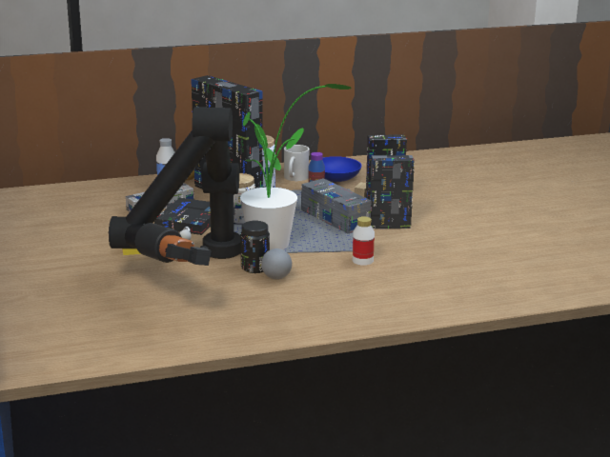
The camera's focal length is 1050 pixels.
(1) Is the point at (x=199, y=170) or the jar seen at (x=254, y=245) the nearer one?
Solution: jar seen at (x=254, y=245)
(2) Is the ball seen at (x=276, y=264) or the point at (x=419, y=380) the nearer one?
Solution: ball seen at (x=276, y=264)
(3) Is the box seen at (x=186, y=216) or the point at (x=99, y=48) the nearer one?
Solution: box seen at (x=186, y=216)
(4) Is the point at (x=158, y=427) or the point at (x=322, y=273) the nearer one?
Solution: point at (x=322, y=273)
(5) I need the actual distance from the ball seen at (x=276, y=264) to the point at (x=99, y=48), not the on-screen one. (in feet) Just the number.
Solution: 10.7
